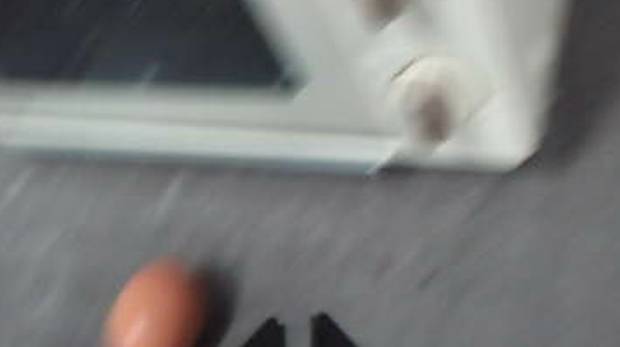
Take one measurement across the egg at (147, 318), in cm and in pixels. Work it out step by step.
True span ≈ 4.3 cm
Edge pixels: (116, 299), (194, 346)
Span in the image = √((194 - 116)² + (346 - 299)²) = 91 px
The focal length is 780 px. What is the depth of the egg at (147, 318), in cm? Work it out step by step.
Depth = focal length · true span / span in the image = 780 · 4.3 / 91 = 36.9 cm
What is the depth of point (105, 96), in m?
0.444
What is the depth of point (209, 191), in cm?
45.4
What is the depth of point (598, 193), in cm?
36.5
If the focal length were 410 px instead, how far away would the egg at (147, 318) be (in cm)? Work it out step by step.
Depth = focal length · true span / span in the image = 410 · 4.3 / 91 = 19.4 cm
